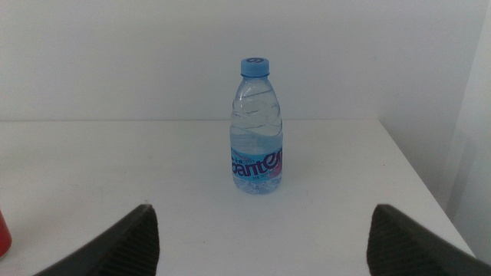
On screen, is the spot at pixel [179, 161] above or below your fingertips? Above
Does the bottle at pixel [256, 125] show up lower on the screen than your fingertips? Nope
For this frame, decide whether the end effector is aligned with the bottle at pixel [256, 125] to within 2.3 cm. Nope
